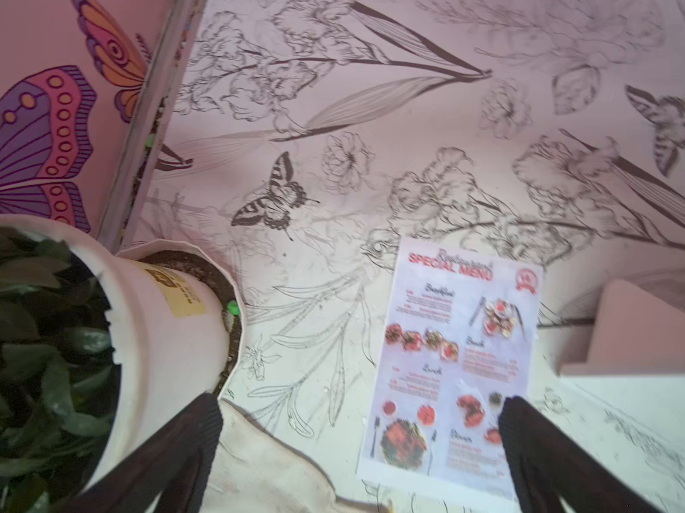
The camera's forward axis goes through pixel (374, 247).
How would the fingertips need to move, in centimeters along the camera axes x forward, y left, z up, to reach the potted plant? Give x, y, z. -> (5.4, 13.7, 0.7)
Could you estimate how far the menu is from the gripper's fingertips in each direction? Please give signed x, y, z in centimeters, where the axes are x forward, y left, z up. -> (18.7, -9.8, 0.4)
